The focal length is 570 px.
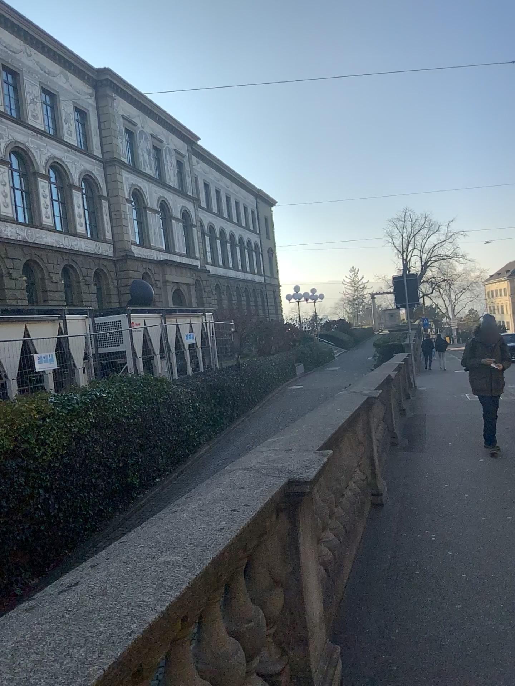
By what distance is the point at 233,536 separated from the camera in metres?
1.62

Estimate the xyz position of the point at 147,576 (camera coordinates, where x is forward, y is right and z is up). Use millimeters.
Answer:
(1281, -244, -541)

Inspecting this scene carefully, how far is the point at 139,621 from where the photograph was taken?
1091mm

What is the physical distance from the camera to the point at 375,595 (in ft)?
11.3

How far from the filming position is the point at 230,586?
192 centimetres

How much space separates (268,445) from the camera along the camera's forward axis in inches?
111

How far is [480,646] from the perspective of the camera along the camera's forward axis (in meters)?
2.87

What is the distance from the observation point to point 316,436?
126 inches

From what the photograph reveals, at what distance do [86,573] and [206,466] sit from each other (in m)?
1.14

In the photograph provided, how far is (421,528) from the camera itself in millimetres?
4684

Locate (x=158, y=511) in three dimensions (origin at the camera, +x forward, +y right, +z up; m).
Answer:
(1.78, -0.31, -0.55)

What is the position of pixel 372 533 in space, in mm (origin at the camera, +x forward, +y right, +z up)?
(4605, 941, -1599)

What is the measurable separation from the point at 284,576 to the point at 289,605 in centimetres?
12

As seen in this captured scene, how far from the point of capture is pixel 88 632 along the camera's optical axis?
104 centimetres
